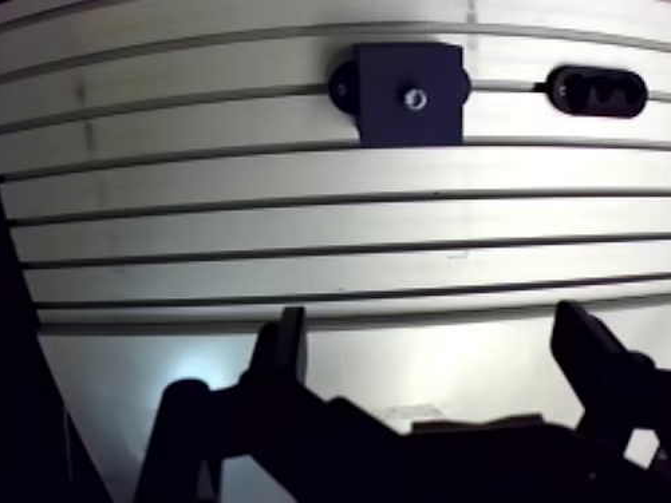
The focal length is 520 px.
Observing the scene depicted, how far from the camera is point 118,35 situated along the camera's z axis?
0.39 metres

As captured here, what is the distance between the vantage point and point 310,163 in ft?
1.45

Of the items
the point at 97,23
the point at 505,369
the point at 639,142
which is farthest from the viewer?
the point at 505,369

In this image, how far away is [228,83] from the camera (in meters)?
0.41

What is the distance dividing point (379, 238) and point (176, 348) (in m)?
0.24

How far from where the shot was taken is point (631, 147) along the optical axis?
0.44 m

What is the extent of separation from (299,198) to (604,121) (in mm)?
296

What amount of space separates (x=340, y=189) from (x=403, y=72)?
13.8 centimetres

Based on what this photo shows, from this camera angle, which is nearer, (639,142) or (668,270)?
(639,142)

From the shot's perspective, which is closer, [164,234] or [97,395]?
[164,234]

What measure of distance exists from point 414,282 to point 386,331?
56 mm

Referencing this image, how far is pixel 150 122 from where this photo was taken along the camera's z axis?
423 mm

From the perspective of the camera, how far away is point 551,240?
0.48 m

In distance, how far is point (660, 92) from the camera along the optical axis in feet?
1.35

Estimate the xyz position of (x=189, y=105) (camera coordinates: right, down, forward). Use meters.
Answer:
(-0.126, -0.126, 0.418)

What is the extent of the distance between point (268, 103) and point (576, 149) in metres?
0.28

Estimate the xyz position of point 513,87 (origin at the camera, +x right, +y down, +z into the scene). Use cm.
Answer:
(15.6, -14.5, 41.8)

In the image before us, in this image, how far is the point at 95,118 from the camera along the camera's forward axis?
1.375 feet

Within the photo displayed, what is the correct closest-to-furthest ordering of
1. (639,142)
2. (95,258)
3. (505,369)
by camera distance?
1. (639,142)
2. (95,258)
3. (505,369)

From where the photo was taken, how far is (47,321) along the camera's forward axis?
1.682 feet

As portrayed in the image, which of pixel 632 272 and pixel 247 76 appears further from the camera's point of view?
pixel 632 272

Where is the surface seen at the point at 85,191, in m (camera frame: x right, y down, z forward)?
(-0.240, -0.058, 0.450)

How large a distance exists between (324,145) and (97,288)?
0.28 m
